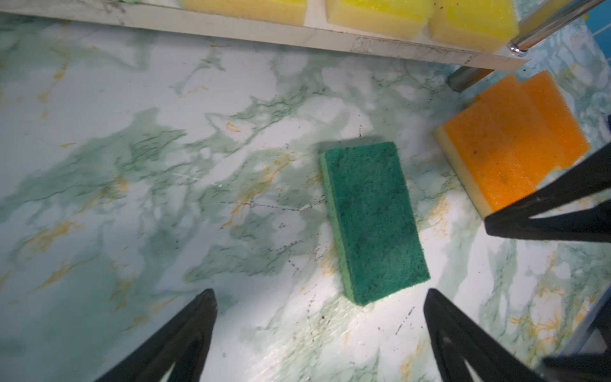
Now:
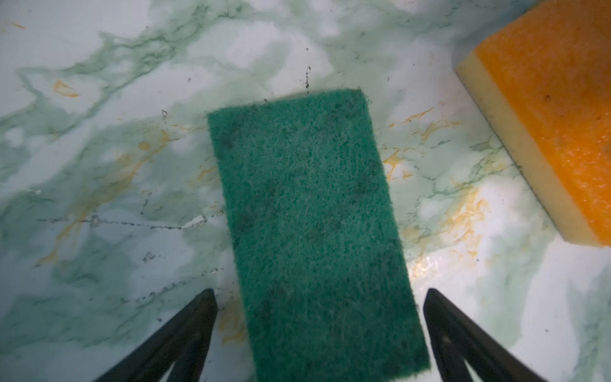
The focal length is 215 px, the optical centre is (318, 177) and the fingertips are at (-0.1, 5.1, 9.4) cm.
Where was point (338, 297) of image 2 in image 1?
[389, 243]
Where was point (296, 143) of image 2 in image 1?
[367, 167]
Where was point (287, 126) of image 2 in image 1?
[363, 158]
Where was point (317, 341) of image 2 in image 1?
[380, 264]
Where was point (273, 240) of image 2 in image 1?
[359, 214]
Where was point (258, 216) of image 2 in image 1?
[352, 202]
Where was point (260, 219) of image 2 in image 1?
[353, 203]
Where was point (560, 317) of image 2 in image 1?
[485, 265]
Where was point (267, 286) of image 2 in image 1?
[357, 236]
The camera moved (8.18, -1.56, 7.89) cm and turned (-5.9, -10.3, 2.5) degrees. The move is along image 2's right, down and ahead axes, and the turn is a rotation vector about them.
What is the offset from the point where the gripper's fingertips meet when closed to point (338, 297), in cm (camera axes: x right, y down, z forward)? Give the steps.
Match in image 1: (389, 243)
Lens distortion: small
With the camera's turn undone = (389, 243) rotated by (5.9, 10.3, -2.5) degrees = (435, 220)
Parallax in x = 435 - 338 = 97 px
Pixels from centre = 435 - 318 = 117 px
Depth = (focal length · move right - pixels from centre · move ahead) / parallax = (215 · 8.18 - 117 · 7.89) / 97 = (1758.7 - 923.13) / 97 = 835.57 / 97 = 8.6 cm
Right of the camera ≈ 0.8 cm
Down from the camera ≈ 4.5 cm
From the fingertips = (right, down, depth) - fingertips = (0.8, 4.5, 8.6) - (-0.1, 5.1, 9.4) = (0.9, -0.6, -0.8) cm
Between the fingers? yes
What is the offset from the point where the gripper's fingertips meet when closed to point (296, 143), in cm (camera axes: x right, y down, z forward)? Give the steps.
Match in image 1: (367, 167)
Lens distortion: small
With the camera's turn undone = (367, 167) rotated by (5.9, 10.3, -2.5) degrees = (410, 140)
Parallax in x = 410 - 296 = 114 px
Pixels from centre = 410 - 318 = 92 px
Depth = (focal length · move right - pixels from centre · move ahead) / parallax = (215 · 8.18 - 92 · 7.89) / 114 = (1758.7 - 725.88) / 114 = 1032.82 / 114 = 9.1 cm
Right of the camera = (x - centre x) · depth / focal length = (296 - 318) · 9.1 / 215 = -0.9 cm
Down from the camera = (y - centre y) · depth / focal length = (143 - 177) · 9.1 / 215 = -1.4 cm
From the fingertips = (right, down, depth) - fingertips = (-0.9, -1.4, 9.1) - (-0.1, 5.1, 9.4) = (-0.8, -6.5, -0.3) cm
Between the fingers? no
